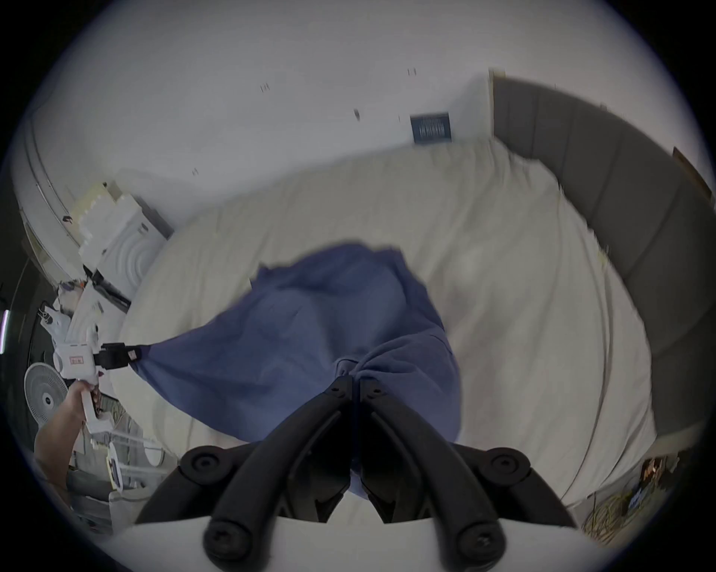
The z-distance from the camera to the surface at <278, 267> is 45.0 cm.
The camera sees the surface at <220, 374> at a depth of 31.4 cm.
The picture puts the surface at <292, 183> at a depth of 78.5 cm.
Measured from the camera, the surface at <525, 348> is 23.4 cm away.
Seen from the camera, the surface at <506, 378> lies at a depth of 22.7 cm.
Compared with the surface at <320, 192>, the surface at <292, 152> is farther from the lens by 22.1 cm.
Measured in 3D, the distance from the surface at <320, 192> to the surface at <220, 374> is 58.8 cm.
